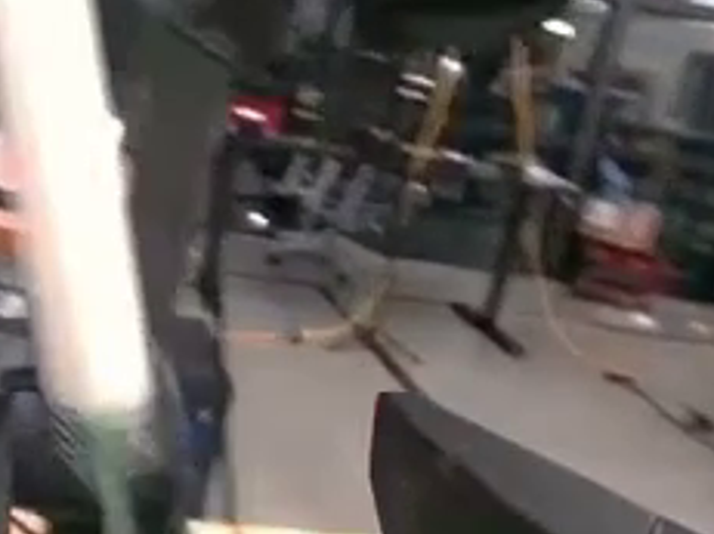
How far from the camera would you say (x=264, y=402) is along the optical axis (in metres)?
3.251

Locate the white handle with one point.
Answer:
[38, 128]

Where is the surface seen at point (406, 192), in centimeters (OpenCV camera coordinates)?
(19.7, -33.1, 464.9)

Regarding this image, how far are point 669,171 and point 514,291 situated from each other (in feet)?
3.457

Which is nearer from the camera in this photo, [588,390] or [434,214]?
[588,390]

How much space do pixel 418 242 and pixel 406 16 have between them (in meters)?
4.569

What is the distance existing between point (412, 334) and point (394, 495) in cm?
420.2

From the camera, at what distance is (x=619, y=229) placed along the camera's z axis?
536.8 cm

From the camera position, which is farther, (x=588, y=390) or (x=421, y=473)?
(x=588, y=390)

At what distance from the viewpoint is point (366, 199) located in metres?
4.655

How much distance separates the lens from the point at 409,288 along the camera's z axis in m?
4.777

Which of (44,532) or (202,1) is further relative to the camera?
(44,532)

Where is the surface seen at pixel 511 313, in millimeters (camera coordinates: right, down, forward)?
(674, 211, 4899)

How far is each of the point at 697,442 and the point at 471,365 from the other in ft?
2.630

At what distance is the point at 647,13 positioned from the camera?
5283 millimetres

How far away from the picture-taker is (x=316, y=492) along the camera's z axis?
107.20 inches

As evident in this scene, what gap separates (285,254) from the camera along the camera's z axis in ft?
15.198

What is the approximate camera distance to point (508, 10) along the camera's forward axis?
184 mm
